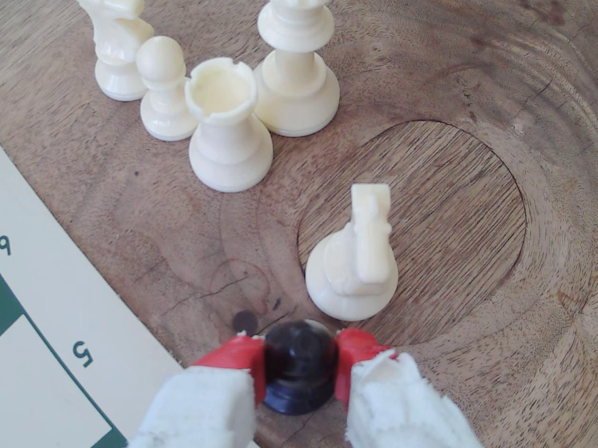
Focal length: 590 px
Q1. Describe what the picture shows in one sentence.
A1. A gripper with red-tipped fingers holds a black chess piece over a wooden surface, with several white chess pieces and the edge of a green and white board nearby.

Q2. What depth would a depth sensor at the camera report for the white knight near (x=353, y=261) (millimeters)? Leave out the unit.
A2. 110

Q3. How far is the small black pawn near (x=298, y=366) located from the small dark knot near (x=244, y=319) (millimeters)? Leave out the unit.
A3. 25

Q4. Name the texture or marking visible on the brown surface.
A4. Wood grain

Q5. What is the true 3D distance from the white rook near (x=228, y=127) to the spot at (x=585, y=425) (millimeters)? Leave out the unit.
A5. 118

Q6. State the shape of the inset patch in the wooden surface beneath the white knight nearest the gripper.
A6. Round

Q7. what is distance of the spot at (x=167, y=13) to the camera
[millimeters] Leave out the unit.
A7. 167

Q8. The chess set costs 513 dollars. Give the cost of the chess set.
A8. 513 dollars

